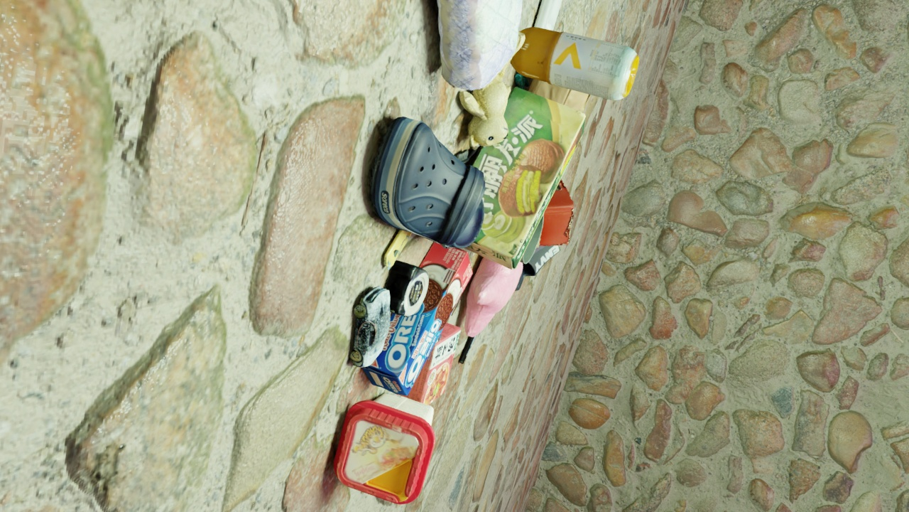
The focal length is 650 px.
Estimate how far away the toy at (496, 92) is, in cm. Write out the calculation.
Opposite edges: (519, 32), (499, 143)
Actual size ≈ 14.5 cm
Size in the image = √((519 - 499)² + (143 - 32)²) = 113 px
Distance from the camera = focal length × actual size / size in the image = 650 × 14.5 / 113 = 83.4 cm
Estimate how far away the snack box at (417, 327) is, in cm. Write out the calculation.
Opposite edges: (458, 249), (382, 388)
Actual size ≈ 21.1 cm
Size in the image = √((458 - 382)² + (388 - 249)²) = 158 px
Distance from the camera = focal length × actual size / size in the image = 650 × 21.1 / 158 = 86.8 cm
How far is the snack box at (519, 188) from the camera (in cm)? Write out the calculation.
Opposite edges: (549, 99), (478, 254)
Actual size ≈ 24.2 cm
Size in the image = √((549 - 478)² + (254 - 99)²) = 170 px
Distance from the camera = focal length × actual size / size in the image = 650 × 24.2 / 170 = 92.5 cm
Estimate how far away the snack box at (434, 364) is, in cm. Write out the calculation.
Opposite edges: (459, 327), (419, 402)
Actual size ≈ 12.9 cm
Size in the image = √((459 - 419)² + (402 - 327)²) = 85 px
Distance from the camera = focal length × actual size / size in the image = 650 × 12.9 / 85 = 98.6 cm
